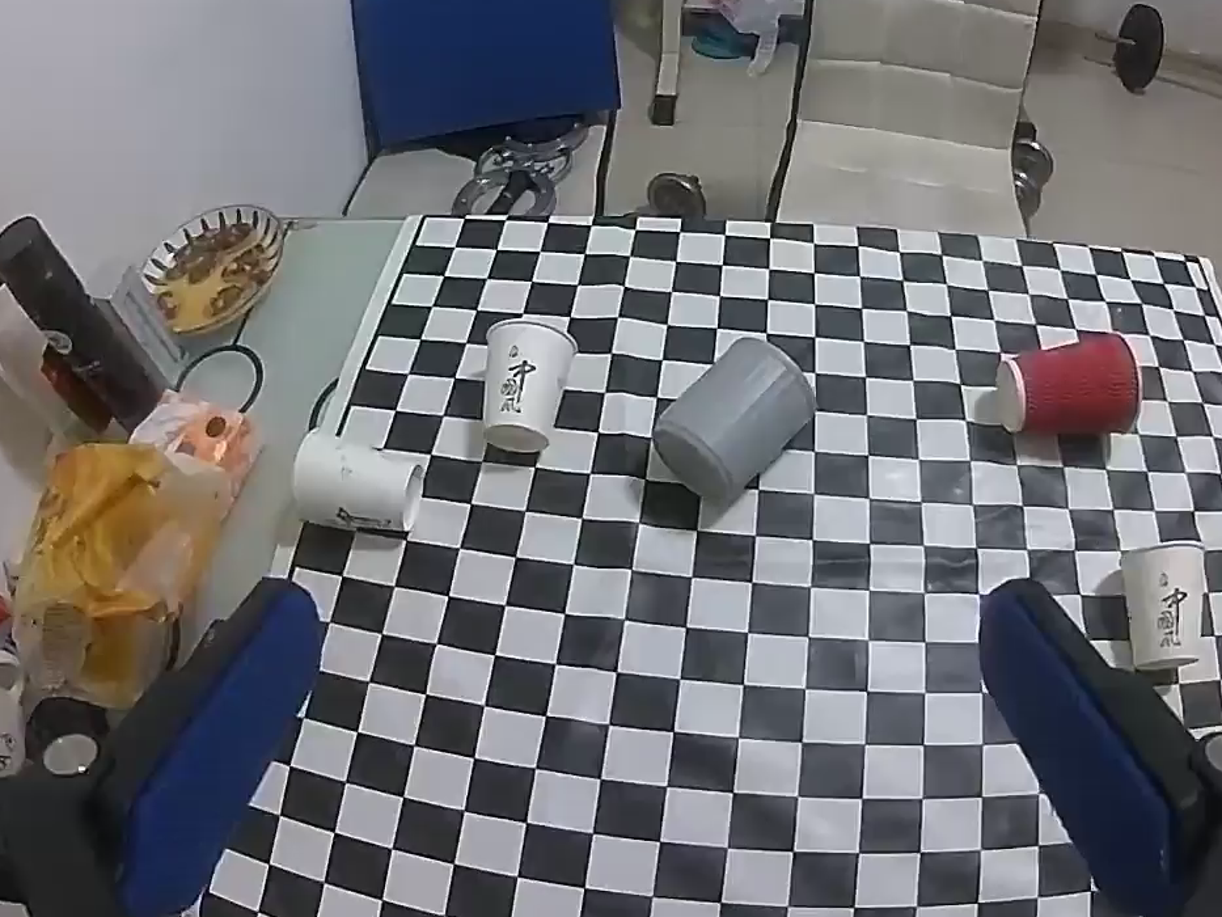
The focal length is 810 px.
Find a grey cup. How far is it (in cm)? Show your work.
Position in the image: (732, 419)
Edge pixels: (695, 380), (774, 461)
Size in pixels = √((774 - 695)² + (461 - 380)²) = 113 px
Real size ≈ 8.2 cm
Distance from the camera = focal length × real size / size in pixels = 810 × 8.2 / 113 = 58.8 cm
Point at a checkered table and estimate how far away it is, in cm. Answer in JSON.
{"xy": [772, 770], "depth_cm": 47.9}
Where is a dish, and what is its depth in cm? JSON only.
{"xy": [218, 269], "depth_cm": 76.0}
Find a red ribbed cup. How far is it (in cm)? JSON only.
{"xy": [1073, 384], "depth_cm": 58.0}
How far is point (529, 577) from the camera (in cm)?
57.2
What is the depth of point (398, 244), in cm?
78.8
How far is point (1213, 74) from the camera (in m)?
2.25
